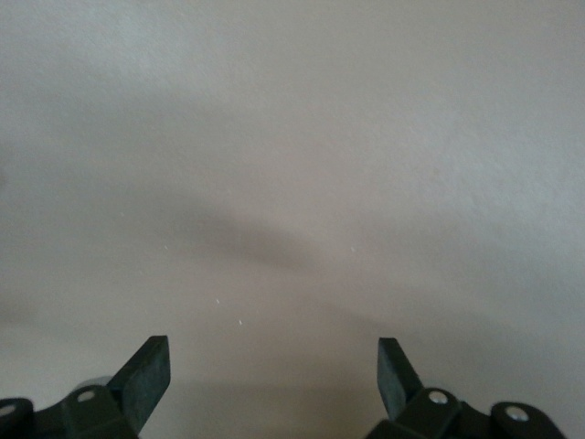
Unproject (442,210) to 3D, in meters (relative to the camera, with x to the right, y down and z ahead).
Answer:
(0.109, -0.009, 0.261)

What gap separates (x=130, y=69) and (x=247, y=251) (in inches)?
6.19

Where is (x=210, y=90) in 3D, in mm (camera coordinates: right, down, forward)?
(-60, -95, 251)

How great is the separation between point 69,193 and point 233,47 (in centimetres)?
16.9

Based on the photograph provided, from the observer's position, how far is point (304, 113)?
251mm

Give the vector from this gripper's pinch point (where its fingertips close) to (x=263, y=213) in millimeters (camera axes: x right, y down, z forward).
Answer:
(-14, -70, 105)

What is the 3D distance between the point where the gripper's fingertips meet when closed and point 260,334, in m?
0.132

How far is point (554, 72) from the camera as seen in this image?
23.5 cm

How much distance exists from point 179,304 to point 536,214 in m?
0.283

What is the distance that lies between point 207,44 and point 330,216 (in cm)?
14.9

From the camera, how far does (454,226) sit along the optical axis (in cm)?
26.3

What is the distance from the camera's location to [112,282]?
0.290m

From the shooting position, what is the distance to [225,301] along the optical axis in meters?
0.287

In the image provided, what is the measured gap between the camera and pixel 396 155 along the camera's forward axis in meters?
0.253

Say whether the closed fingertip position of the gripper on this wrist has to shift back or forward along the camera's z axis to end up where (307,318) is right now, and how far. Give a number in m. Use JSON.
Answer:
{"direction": "forward", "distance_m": 0.122}

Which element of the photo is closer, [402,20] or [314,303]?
[402,20]

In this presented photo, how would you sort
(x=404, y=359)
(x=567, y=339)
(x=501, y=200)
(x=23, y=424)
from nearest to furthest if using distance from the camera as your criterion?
(x=23, y=424) < (x=404, y=359) < (x=501, y=200) < (x=567, y=339)

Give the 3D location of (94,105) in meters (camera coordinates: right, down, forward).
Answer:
(-0.148, -0.087, 0.259)

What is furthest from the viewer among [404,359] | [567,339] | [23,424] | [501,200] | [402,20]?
[567,339]

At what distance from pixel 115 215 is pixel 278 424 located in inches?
8.91

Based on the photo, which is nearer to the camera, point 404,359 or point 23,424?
point 23,424

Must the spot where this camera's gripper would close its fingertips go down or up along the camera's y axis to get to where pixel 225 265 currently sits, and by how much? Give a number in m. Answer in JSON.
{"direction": "up", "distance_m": 0.029}

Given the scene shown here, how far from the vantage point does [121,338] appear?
11.87 inches

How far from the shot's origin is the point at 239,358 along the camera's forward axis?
0.299m

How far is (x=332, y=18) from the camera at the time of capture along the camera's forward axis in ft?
0.774

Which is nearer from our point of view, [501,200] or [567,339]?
[501,200]

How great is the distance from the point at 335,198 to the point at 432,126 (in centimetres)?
8.5
